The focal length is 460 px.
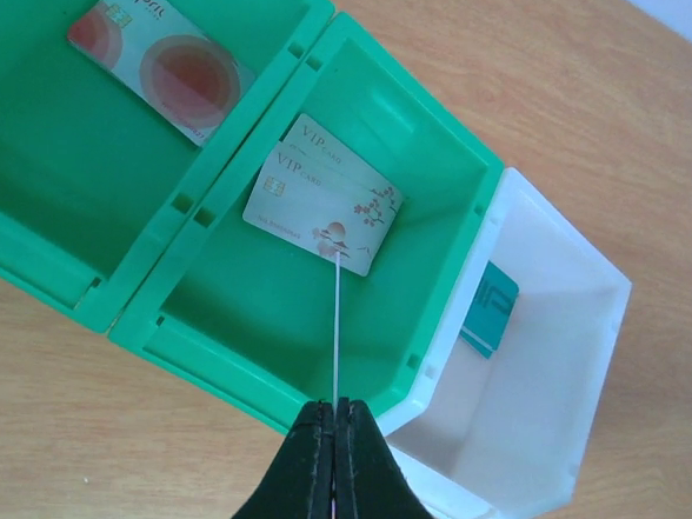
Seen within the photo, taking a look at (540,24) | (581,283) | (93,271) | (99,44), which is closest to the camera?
(93,271)

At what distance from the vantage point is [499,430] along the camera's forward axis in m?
0.30

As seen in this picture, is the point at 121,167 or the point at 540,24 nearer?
the point at 121,167

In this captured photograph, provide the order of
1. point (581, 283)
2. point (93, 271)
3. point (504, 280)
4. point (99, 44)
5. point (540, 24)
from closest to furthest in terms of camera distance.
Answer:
point (93, 271) → point (99, 44) → point (581, 283) → point (504, 280) → point (540, 24)

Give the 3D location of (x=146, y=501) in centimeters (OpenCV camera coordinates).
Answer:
(-9.9, 12.1, 22.3)

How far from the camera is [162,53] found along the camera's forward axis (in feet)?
0.83

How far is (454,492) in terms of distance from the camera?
0.840 feet

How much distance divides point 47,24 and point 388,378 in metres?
0.25

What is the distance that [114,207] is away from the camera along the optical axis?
0.23 m

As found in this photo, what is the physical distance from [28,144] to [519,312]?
323mm

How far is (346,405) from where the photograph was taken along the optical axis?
0.09 metres

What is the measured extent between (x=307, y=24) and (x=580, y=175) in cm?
30.3

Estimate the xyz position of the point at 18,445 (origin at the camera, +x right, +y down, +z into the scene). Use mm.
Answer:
(-149, 85, 202)

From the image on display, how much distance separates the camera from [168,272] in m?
0.18

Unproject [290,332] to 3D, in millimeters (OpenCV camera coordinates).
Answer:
(-33, 43, 270)

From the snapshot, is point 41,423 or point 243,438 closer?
point 41,423

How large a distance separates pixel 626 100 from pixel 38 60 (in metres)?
0.50

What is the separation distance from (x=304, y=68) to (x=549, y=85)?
28.9cm

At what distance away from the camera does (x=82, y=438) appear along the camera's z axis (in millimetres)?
214

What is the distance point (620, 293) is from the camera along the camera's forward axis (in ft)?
0.95

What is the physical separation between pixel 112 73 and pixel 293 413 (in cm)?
20.0

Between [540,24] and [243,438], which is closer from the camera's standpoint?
[243,438]

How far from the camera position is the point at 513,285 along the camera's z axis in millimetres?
344
